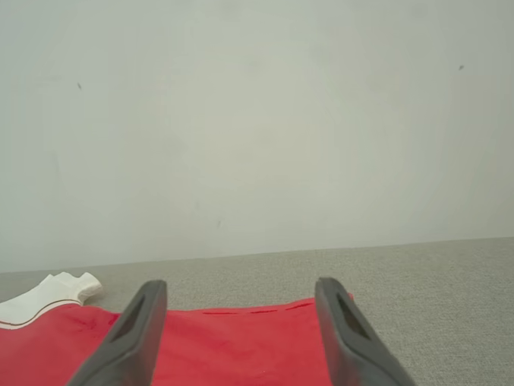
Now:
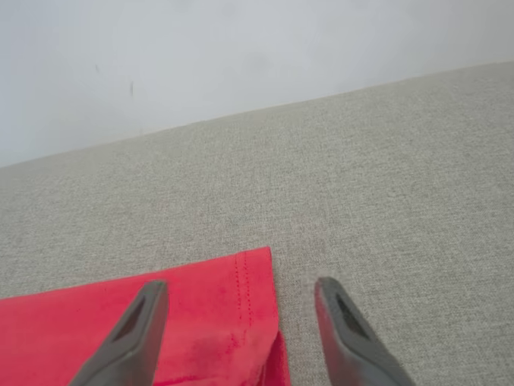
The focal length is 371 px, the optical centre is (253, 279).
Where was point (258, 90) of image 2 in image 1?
[320, 234]
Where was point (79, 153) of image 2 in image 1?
[191, 262]
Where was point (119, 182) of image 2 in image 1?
[233, 287]
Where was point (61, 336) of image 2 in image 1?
[215, 383]
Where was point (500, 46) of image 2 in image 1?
[509, 224]
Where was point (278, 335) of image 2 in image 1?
out of view
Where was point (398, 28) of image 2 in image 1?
[430, 204]
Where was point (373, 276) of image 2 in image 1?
[436, 367]
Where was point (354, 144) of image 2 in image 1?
[410, 282]
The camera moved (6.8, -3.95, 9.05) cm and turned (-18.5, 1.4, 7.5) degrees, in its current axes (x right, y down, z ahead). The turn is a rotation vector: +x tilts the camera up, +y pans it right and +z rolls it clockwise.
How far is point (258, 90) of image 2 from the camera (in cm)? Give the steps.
In image 1: (320, 234)
Lens distortion: small
With the camera's turn undone = (320, 234) rotated by (18.5, -1.4, -7.5) degrees = (302, 94)
Shift in x = 302 − 258 = 44 px
Pixels from centre = 302 − 253 = 49 px
Depth = (focal length × move right − pixels from centre × move ahead) ÷ shift = (371 × 6.8 − 49 × 9.05) ÷ 44 = (2522.8 − 443.45) ÷ 44 = 2079.35 ÷ 44 = 47.3 cm
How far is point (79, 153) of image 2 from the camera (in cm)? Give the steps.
In image 1: (191, 262)
Lens distortion: small
With the camera's turn undone = (191, 262) rotated by (18.5, -1.4, -7.5) degrees = (167, 145)
Shift in x = 167 − 79 = 88 px
Pixels from centre = 167 − 253 = -86 px
Depth = (focal length × move right − pixels from centre × move ahead) ÷ shift = (371 × 6.8 − (-86) × 9.05) ÷ 88 = (2522.8 − (-778.3)) ÷ 88 = 3301.1 ÷ 88 = 37.5 cm
